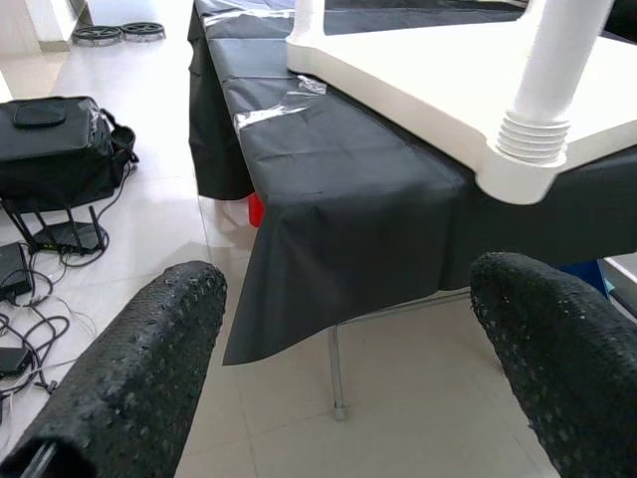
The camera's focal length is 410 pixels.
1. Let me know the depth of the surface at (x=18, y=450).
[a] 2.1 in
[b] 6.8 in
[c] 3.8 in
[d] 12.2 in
a
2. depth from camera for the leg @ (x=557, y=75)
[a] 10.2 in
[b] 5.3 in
a
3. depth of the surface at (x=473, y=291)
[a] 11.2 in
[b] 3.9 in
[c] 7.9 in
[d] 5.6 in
b
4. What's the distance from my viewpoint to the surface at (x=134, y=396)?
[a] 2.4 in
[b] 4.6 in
a
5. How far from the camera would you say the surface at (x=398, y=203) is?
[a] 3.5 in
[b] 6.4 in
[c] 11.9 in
c
